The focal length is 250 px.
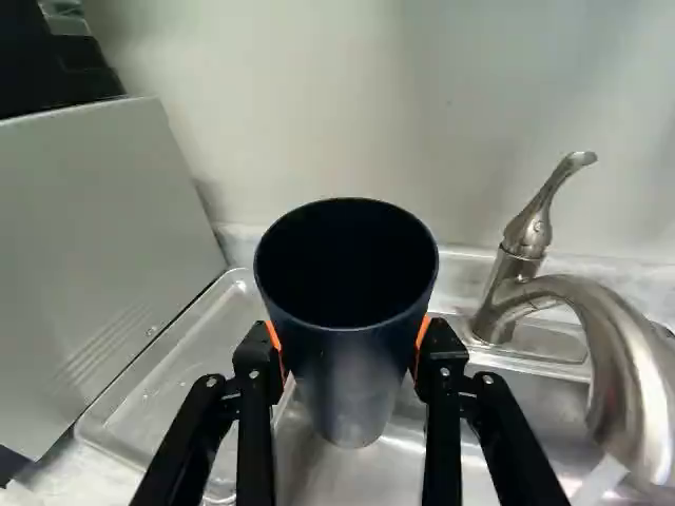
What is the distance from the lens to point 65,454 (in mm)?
274

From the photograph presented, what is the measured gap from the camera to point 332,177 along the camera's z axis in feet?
1.36

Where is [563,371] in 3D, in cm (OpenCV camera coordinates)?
(29.4, 14.8, 33.9)

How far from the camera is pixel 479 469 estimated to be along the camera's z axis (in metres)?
0.26

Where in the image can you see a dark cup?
(354, 369)

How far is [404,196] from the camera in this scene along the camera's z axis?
405 mm

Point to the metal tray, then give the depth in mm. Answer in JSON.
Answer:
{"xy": [174, 354], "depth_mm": 382}

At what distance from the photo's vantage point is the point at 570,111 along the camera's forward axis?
294mm

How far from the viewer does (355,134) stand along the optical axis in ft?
1.21

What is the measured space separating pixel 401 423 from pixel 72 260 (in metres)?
0.41

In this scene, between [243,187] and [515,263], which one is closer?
[515,263]

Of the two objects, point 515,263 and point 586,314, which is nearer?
point 586,314

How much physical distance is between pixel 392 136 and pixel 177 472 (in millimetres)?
391

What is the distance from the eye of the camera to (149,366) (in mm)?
357

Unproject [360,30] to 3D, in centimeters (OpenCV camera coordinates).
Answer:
(1.5, -28.0, 29.8)

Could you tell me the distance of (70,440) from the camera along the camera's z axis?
0.29 m

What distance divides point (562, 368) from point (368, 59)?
482mm

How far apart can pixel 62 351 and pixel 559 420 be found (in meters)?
0.60

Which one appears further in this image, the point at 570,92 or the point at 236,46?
the point at 236,46
